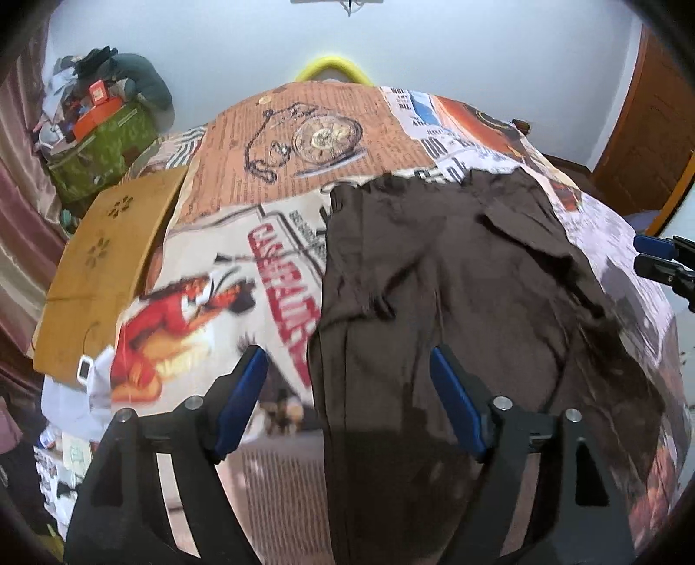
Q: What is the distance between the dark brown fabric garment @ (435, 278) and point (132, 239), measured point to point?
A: approximately 505 mm
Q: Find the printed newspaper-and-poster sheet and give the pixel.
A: (226, 278)
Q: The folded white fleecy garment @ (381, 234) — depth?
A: I can't answer that: there isn't a folded white fleecy garment in the photo.
